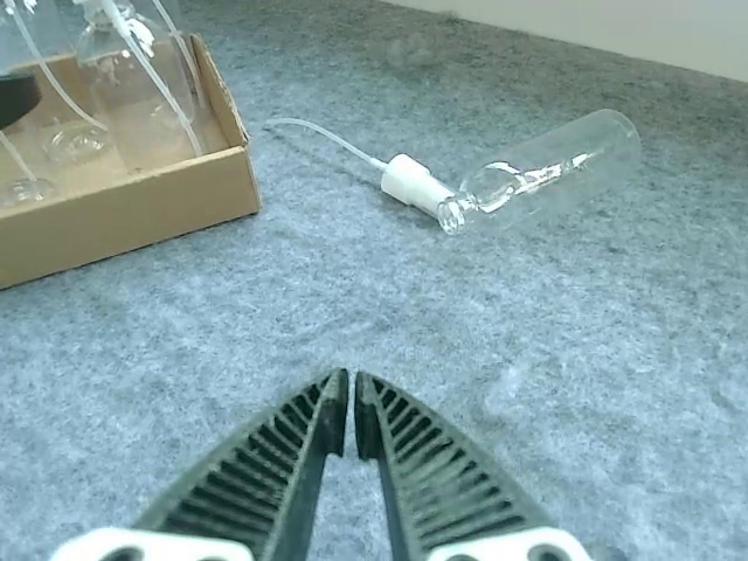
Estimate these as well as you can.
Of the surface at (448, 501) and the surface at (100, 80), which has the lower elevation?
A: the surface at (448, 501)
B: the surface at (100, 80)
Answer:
B
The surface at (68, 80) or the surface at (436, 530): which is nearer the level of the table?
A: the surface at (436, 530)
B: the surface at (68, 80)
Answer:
B
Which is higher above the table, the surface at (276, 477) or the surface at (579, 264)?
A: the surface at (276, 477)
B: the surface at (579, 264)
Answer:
A
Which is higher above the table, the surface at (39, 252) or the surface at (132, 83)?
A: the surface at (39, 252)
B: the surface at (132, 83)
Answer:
B
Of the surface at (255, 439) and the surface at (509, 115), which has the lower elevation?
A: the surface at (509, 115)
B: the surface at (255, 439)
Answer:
A
